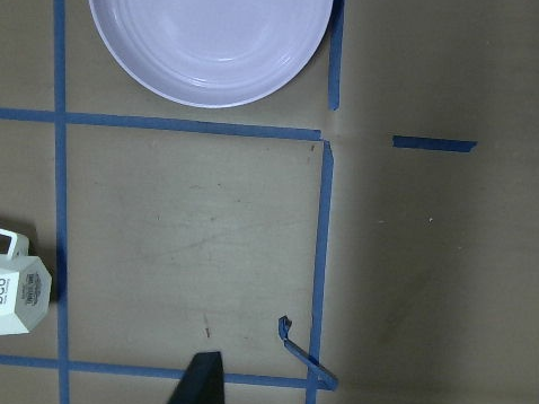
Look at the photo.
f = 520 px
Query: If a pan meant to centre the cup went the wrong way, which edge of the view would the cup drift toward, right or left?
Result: left
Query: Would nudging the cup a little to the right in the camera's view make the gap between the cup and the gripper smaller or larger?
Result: smaller
